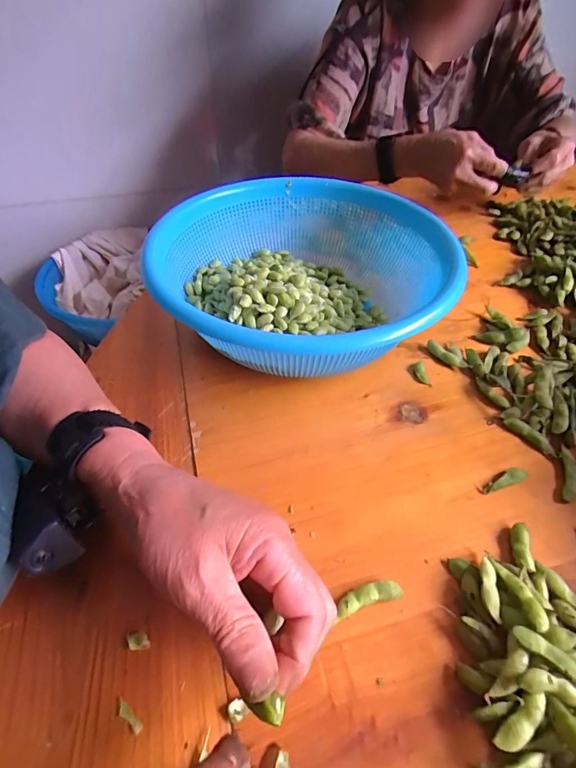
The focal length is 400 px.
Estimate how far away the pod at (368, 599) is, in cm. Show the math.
Opposite edges: (336, 610), (400, 586)
Physical span: about 4.2 cm
Span in pixels = sqrt((400 - 336)^2 + (610 - 586)^2) = 68 px
Distance = focal length * physical span / span in pixels = 400 * 4.2 / 68 = 24.7 cm
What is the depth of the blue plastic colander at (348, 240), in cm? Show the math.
Opposite edges: (142, 275), (468, 275)
Physical span: about 32.1 cm
Span in pixels = 468 - 142 = 326 px
Distance = focal length * physical span / span in pixels = 400 * 32.1 / 326 = 39.4 cm
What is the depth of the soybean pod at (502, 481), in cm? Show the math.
Opposite edges: (478, 490), (526, 472)
Physical span: about 3.9 cm
Span in pixels = sqrt((526 - 478)^2 + (490 - 472)^2) = 51 px
Distance = focal length * physical span / span in pixels = 400 * 3.9 / 51 = 30.6 cm
